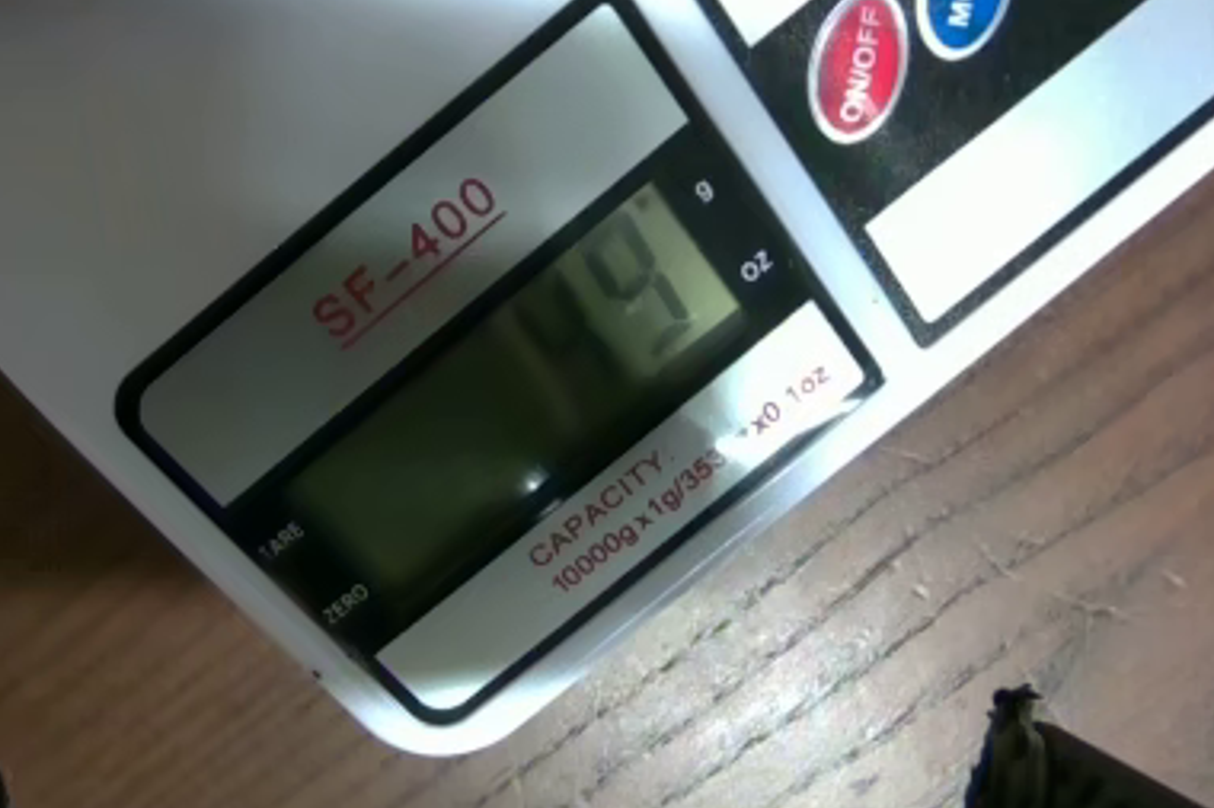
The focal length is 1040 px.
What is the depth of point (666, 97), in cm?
10.7
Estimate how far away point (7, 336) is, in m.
0.10
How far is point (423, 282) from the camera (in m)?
0.11
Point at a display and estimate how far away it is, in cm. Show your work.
Location: (515, 400)
Opposite edges: (346, 554), (701, 256)
Size in the image = √((701 - 346)² + (554 - 256)²) = 463 px
Physical size ≈ 5.1 cm
Depth = focal length × physical size / size in the image = 1040 × 5.1 / 463 = 11.5 cm
